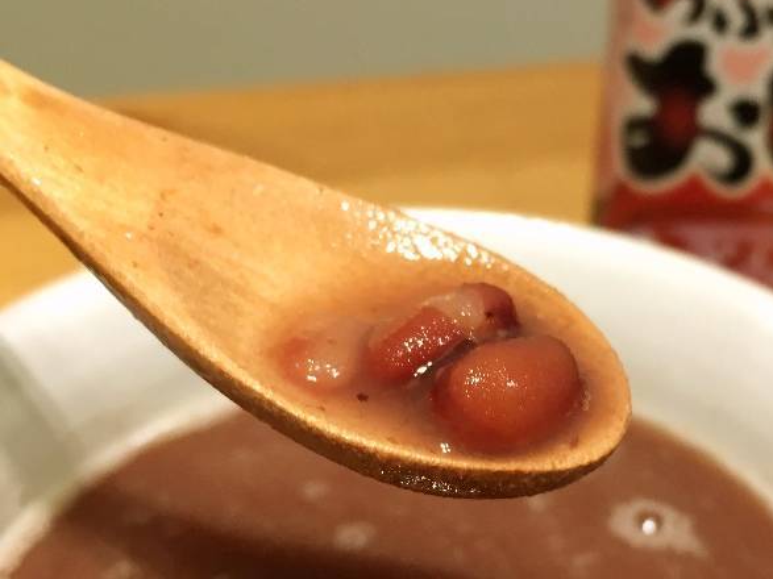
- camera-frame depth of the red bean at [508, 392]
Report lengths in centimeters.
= 12.4
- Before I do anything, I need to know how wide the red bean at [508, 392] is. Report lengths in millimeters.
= 7
